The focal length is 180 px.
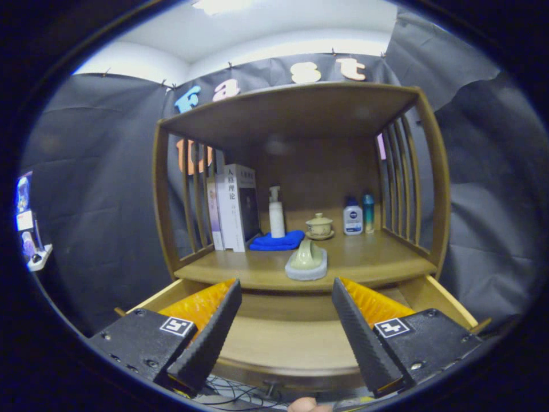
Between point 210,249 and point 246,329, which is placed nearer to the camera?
point 246,329

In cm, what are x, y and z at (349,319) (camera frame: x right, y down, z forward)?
(4.6, 8.4, 8.9)

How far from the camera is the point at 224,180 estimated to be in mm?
485

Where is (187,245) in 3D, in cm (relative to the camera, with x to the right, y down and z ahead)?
(-58.8, 29.6, 111.7)

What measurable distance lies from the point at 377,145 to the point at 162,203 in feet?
2.072

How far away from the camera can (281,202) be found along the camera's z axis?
2.035 ft

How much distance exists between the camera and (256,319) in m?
0.320

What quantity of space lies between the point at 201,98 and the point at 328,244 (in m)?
1.400

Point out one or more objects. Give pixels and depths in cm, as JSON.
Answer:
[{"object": "teal bottle", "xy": [368, 212], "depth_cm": 53.6}, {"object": "blue cloth", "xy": [276, 241], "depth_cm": 48.7}, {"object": "countertop", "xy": [378, 260], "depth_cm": 31.5}, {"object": "top shelf", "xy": [292, 106], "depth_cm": 32.9}, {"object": "white pump bottle", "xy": [276, 213], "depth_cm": 57.6}, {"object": "saucer", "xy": [319, 237], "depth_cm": 51.8}]

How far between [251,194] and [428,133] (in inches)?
20.20

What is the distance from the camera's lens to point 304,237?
572 millimetres

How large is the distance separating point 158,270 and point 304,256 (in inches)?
47.41

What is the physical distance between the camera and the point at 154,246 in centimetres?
101.6

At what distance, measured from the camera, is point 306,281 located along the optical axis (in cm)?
28.2

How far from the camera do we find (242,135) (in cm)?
50.1

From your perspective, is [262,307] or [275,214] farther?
[275,214]

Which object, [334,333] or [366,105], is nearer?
[334,333]

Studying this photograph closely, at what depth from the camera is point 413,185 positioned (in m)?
0.306
